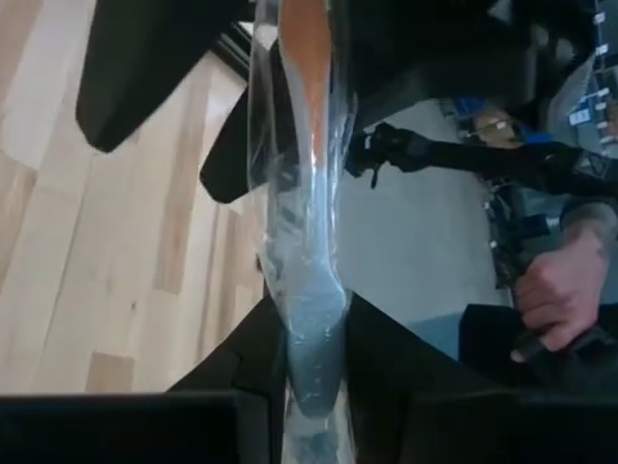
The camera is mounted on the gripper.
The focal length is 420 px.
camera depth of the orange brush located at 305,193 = 9 cm
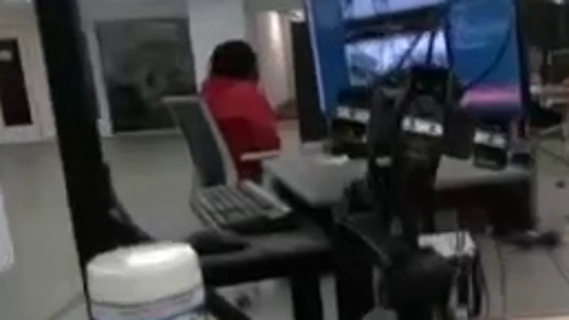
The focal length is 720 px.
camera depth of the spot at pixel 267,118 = 374 cm
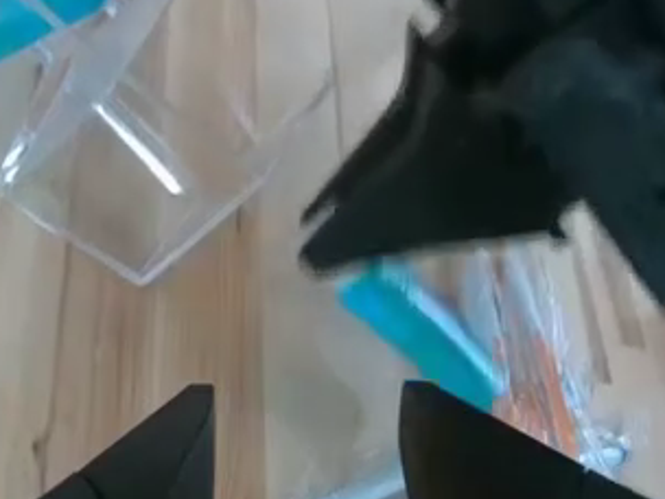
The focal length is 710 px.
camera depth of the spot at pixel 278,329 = 27 cm
